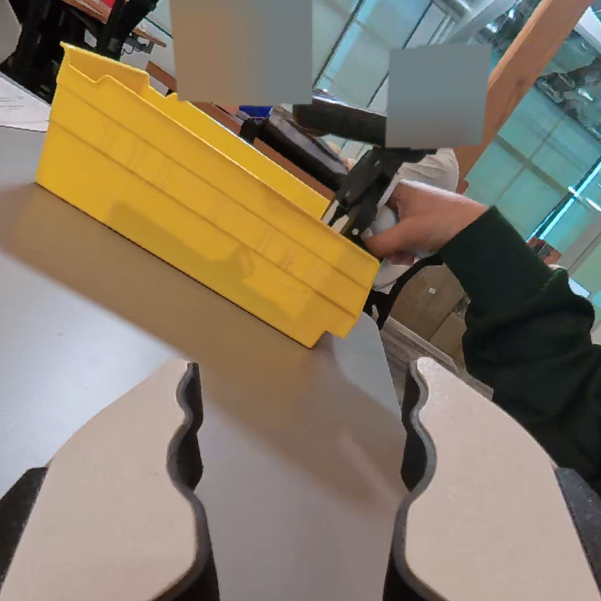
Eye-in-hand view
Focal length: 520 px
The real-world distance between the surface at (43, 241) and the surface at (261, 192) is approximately 0.163 meters.
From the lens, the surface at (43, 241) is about 0.365 meters away.
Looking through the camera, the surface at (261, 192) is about 0.433 meters away.
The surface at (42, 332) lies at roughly 0.271 meters from the camera.
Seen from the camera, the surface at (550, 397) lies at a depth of 0.435 meters.
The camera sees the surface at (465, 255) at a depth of 0.472 meters.
